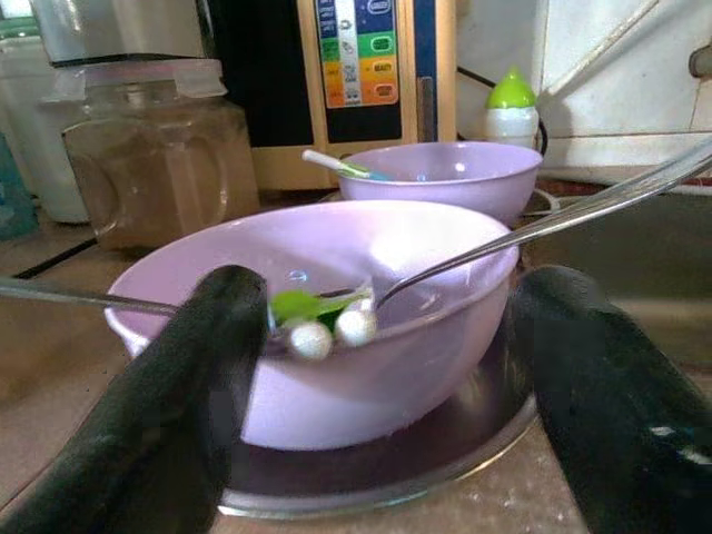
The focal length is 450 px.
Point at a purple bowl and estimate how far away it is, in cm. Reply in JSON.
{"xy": [487, 178], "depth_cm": 26.0}
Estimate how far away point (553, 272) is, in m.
0.10
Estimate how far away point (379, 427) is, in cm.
13.1
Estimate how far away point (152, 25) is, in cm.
30.6
